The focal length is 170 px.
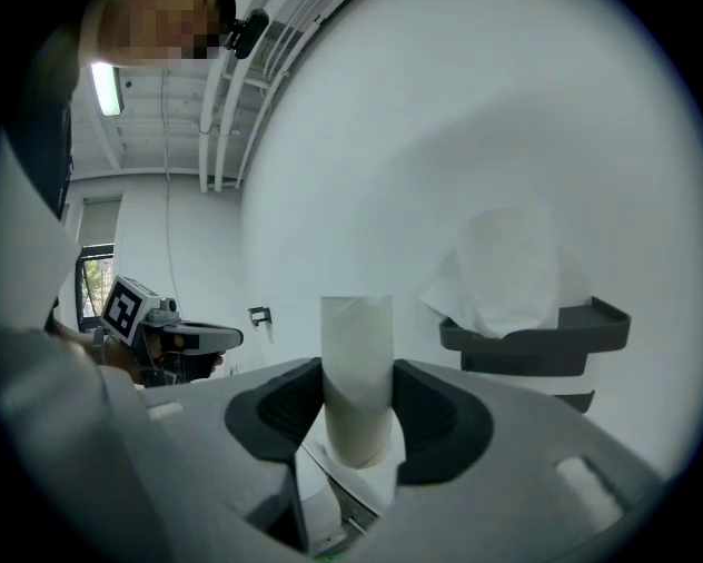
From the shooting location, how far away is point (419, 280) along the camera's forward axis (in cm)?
24.8

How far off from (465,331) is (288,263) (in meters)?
0.629

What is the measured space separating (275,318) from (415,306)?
817mm

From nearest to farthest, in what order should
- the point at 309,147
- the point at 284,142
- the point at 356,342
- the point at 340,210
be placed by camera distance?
the point at 356,342
the point at 340,210
the point at 309,147
the point at 284,142

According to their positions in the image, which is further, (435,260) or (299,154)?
(299,154)

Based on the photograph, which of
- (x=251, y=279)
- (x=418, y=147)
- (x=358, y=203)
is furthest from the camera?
(x=251, y=279)

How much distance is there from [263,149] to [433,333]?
5.273 feet

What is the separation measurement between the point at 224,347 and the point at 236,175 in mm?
2550

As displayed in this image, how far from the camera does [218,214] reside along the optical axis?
1752mm

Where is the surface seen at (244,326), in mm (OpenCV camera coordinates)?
(-1225, 520, 1702)

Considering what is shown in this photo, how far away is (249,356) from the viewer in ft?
5.313

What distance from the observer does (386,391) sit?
99mm

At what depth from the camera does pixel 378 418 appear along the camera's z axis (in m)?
0.098

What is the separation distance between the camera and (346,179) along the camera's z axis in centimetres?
35.1

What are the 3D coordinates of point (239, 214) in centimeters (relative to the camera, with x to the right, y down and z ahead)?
(-150.5, -89.8, 192.0)

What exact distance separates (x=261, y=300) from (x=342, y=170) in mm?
1014

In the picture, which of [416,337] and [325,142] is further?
[325,142]

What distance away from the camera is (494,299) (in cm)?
11.1

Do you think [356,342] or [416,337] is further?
[416,337]

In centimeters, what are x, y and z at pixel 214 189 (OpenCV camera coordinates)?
(-188.0, -124.3, 173.3)

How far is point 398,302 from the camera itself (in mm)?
281

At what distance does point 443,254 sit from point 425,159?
15.1 cm

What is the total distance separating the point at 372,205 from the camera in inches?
11.97
